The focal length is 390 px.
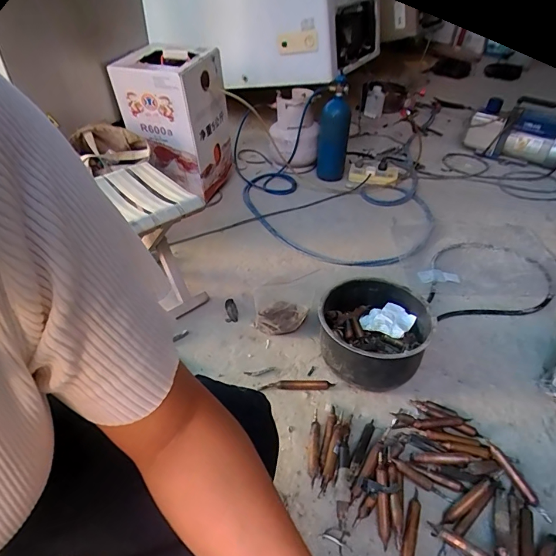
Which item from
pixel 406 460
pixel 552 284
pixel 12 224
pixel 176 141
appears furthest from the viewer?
pixel 176 141

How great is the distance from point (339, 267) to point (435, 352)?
1.152ft

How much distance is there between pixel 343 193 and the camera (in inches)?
56.59

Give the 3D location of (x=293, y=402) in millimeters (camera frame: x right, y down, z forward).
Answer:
(32, 257, 809)

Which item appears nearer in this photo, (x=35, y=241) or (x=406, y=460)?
(x=35, y=241)

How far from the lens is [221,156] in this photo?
4.323 feet

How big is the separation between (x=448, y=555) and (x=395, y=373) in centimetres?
28.9

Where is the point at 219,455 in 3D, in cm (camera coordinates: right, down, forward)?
(-4.4, 13.2, 29.1)

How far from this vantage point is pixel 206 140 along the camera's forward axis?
3.994 ft

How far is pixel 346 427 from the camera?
0.74 m

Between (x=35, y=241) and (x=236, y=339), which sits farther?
(x=236, y=339)

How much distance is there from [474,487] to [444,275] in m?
0.57

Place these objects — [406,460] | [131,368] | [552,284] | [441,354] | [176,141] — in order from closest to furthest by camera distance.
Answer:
1. [131,368]
2. [406,460]
3. [441,354]
4. [552,284]
5. [176,141]

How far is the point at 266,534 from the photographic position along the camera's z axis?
270 millimetres

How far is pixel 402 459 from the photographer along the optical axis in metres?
0.70

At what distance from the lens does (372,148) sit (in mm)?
1610

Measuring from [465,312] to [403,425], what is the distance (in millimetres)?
388

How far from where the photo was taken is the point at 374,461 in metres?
0.68

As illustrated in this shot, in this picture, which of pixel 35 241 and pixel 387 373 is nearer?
pixel 35 241

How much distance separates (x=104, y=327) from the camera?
0.21 meters

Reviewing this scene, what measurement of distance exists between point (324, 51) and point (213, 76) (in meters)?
0.46

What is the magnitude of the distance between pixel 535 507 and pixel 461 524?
0.428 ft

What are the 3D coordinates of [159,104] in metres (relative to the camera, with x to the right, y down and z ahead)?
(-0.329, -0.483, 1.092)
